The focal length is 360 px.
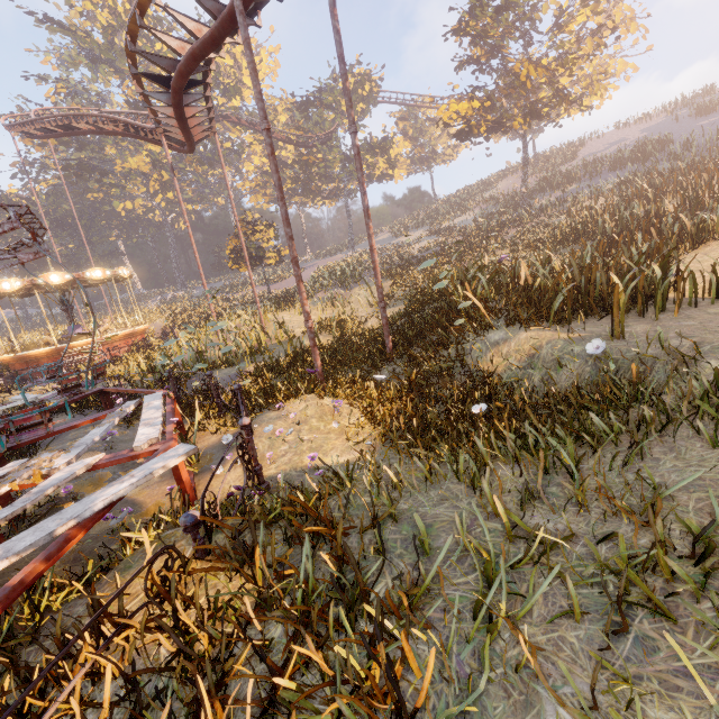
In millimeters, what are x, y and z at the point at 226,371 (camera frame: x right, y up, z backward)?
(-4568, -405, -12336)

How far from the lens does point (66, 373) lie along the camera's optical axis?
5734 millimetres

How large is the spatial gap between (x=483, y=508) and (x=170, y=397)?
621 centimetres

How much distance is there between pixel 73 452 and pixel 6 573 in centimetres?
161

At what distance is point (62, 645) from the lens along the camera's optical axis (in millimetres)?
2334

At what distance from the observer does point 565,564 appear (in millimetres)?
2143

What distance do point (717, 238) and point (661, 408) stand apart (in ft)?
38.6

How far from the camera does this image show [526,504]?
8.93ft

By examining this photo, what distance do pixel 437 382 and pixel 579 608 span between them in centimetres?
536

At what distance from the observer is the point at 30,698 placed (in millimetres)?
1979

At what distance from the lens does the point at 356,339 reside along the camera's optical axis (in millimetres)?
13570

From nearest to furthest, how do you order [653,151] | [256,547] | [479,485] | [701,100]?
[256,547]
[479,485]
[653,151]
[701,100]

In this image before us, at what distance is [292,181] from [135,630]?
160 ft

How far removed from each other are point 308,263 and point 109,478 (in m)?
53.4

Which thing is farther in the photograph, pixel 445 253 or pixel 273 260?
pixel 273 260

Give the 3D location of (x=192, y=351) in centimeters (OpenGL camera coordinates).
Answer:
(-574, 29, -1236)

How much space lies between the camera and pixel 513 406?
587 centimetres

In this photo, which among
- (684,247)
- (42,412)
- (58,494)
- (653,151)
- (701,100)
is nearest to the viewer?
(42,412)

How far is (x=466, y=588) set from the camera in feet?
7.02

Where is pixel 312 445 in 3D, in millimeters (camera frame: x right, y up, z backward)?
(-817, -1506, -6301)

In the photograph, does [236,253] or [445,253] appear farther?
[236,253]

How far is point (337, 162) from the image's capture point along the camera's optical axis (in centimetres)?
4116

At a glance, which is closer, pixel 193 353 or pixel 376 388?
pixel 376 388
